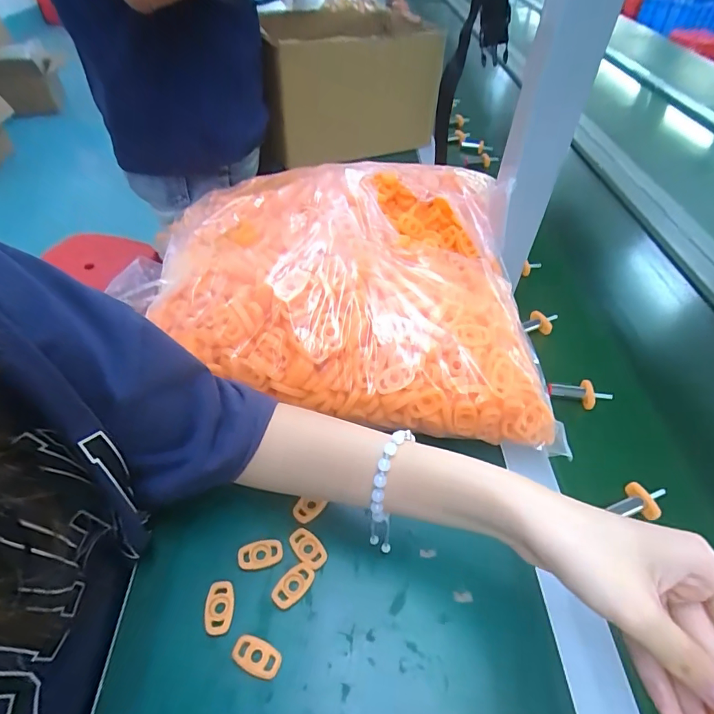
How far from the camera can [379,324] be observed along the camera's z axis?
35.5 centimetres

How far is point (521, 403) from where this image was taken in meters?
0.349

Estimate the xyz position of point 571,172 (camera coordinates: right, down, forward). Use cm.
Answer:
(39.8, -34.2, 81.2)

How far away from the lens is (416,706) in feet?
0.914

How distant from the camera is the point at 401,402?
1.173 ft

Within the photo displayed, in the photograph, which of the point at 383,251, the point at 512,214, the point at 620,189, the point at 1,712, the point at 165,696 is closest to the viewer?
the point at 1,712

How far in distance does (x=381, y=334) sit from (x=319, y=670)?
235mm

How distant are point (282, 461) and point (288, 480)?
0.015 meters

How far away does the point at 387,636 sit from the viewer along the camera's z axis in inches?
11.92

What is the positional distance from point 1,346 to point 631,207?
980 millimetres

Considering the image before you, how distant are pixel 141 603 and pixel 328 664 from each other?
5.30 inches

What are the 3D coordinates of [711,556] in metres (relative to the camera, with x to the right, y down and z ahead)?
(0.173, 0.097, 0.212)

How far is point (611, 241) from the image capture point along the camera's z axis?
945 millimetres

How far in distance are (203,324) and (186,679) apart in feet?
0.808

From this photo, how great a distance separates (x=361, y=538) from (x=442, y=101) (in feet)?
2.124

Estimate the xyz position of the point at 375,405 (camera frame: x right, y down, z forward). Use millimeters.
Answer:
(15, 39, 359)

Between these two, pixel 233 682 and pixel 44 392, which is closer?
pixel 44 392

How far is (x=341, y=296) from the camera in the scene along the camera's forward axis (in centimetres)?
35.9

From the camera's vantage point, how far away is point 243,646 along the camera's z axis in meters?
0.295

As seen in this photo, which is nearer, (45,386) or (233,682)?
(45,386)

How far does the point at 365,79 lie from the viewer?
0.711m

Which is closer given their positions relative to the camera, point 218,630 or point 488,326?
point 218,630

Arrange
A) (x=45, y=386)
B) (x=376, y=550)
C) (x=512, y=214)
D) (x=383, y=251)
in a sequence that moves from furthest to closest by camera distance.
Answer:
(x=512, y=214) → (x=383, y=251) → (x=376, y=550) → (x=45, y=386)
